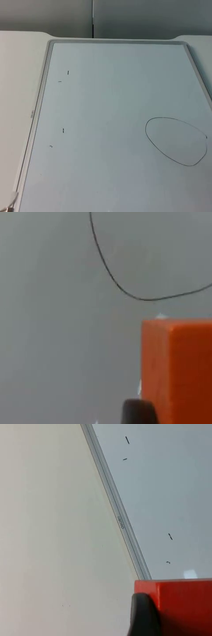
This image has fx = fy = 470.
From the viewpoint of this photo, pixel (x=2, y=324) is 0.291 metres away.
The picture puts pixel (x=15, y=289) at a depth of 0.292 metres.
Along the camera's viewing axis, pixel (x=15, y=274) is 0.292 metres out.
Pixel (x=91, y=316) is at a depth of 0.292 metres.
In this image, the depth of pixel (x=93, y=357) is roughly 0.292 metres.
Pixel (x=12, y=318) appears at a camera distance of 0.292 metres.
